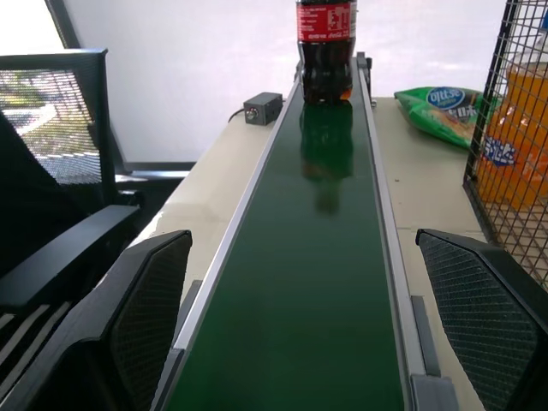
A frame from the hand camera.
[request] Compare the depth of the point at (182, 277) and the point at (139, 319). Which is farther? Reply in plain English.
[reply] Checking the point at (182, 277) against the point at (139, 319), the farther from the camera turns out to be the point at (182, 277).
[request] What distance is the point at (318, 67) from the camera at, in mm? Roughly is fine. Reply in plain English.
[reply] The depth of the point at (318, 67) is 342 mm.
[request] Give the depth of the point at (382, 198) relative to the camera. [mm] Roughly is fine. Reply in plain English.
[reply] Relative to the camera, the point at (382, 198) sits at a depth of 208 mm.
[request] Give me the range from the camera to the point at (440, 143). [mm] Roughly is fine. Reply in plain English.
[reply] Along the camera's viewing axis, the point at (440, 143) is 433 mm out.
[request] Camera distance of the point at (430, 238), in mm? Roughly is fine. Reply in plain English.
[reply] The distance between the camera and the point at (430, 238) comes out to 96 mm.
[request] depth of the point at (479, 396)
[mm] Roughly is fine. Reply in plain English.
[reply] The estimated depth of the point at (479, 396) from the camera is 73 mm.
